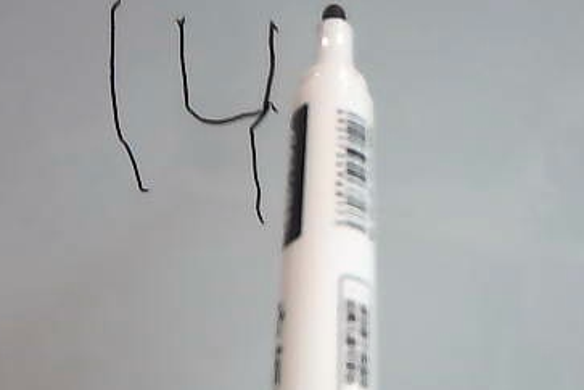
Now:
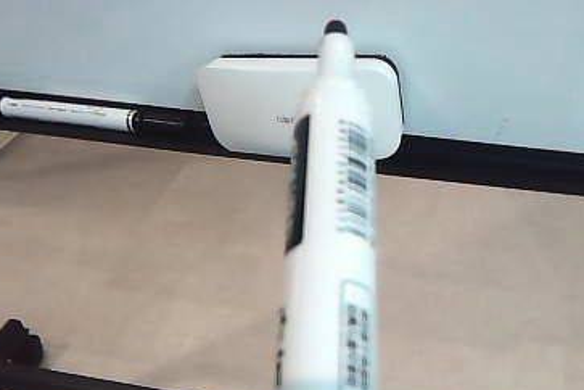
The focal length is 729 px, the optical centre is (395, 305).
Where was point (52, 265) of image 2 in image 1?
out of view
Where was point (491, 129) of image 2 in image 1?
out of view
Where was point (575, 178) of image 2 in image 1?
out of view
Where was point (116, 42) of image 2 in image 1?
out of view
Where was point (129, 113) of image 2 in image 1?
out of view
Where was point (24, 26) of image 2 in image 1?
out of view
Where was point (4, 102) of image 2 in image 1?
out of view
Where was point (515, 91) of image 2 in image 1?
out of view
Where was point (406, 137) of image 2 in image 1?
out of view
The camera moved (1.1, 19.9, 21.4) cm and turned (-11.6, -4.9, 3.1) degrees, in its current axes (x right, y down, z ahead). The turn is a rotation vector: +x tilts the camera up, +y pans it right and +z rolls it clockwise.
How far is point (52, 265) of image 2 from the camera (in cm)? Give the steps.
In image 1: out of view, so can't triangulate
Depth: about 148.1 cm
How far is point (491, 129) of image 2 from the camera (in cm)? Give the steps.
In image 1: out of view, so can't triangulate
Depth: about 45.8 cm
